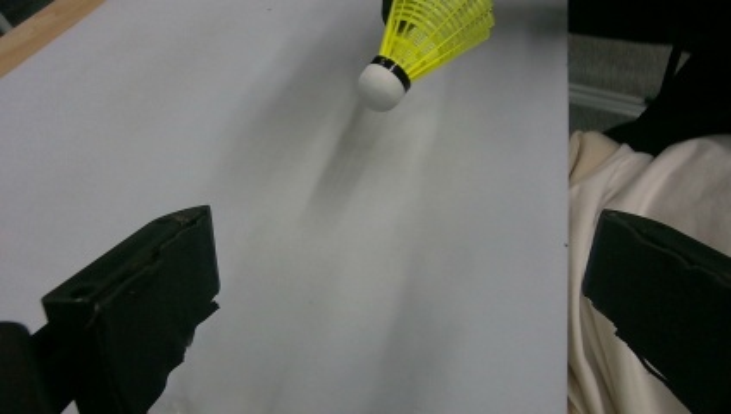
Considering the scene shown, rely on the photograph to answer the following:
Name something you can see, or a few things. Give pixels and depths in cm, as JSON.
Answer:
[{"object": "shuttlecock", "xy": [426, 43], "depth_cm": 20.9}]

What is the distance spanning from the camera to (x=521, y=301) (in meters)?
0.227

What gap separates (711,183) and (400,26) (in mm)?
250

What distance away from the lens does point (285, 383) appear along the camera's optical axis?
0.200 meters

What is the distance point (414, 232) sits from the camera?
253 millimetres

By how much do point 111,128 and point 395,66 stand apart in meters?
0.251

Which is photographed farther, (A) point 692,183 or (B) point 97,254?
(A) point 692,183

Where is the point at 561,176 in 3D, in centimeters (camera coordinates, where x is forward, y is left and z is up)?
(28.1, -14.7, 2.3)

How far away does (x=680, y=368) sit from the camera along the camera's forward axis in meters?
0.068

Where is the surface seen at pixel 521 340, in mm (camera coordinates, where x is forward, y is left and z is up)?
(214, -89, -76)

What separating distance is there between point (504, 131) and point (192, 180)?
24.8cm

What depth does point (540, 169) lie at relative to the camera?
284mm

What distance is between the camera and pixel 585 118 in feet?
3.894

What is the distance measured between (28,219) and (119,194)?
5.9cm

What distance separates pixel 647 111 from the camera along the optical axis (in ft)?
1.285

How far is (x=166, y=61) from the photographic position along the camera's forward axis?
14.17 inches

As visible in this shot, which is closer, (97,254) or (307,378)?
(307,378)

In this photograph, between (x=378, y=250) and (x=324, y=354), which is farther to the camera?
(x=378, y=250)
